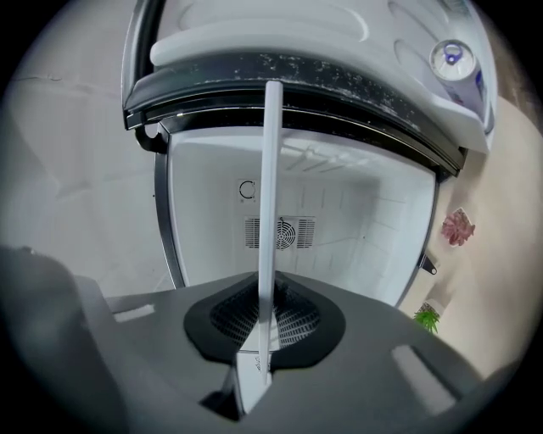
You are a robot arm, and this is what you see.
further back: the shelf located at column 272, row 186 or the spot at column 175, row 224	The spot at column 175, row 224
the spot at column 327, row 208 z distance from camera	35 cm
the spot at column 323, row 204 depth estimate	34 cm
the spot at column 331, row 278 camera depth	40 cm
closest between the spot at column 180, row 179 and the spot at column 236, row 245	The spot at column 180, row 179
